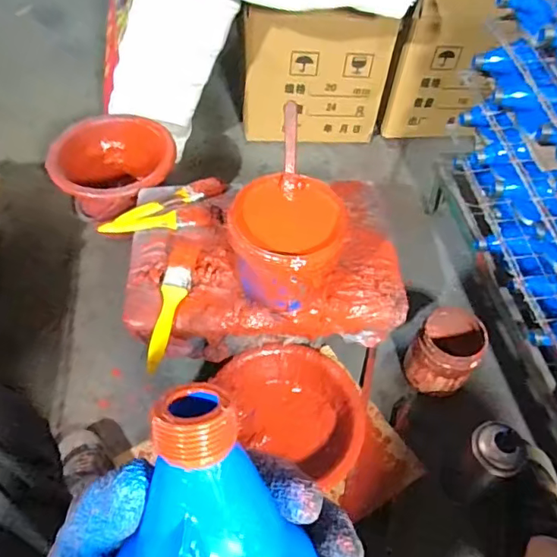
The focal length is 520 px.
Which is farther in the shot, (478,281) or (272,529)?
(478,281)

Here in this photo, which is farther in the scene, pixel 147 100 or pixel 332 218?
pixel 147 100

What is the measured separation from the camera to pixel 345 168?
1.169 metres

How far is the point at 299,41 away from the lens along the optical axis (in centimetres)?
99.3

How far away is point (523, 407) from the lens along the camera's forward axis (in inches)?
33.97

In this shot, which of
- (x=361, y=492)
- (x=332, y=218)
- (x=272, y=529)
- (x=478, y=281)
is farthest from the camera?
(x=478, y=281)

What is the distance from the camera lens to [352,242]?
2.542 feet

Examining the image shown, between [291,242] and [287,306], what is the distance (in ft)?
0.290

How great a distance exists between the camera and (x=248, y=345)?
0.754 metres

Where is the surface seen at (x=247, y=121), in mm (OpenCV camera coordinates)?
(-70, -349, 1154)

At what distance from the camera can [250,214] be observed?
2.110 ft

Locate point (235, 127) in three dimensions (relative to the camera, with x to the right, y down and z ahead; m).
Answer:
(-0.101, -0.354, 1.224)

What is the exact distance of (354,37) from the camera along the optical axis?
99.1 centimetres

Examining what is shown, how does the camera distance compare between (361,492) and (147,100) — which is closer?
(361,492)

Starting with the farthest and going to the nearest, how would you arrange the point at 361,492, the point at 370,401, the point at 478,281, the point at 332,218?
the point at 478,281 → the point at 370,401 → the point at 361,492 → the point at 332,218

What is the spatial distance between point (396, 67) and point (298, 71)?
0.695ft

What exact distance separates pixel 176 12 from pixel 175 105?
7.65 inches

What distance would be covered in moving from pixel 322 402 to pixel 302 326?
5.67 inches

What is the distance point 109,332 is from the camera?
0.860 metres

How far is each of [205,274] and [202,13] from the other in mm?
459

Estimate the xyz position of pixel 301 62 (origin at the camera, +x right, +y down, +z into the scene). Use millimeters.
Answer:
(46, -427, 1029)

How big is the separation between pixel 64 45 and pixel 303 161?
2.427 ft

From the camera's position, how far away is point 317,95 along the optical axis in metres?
1.092
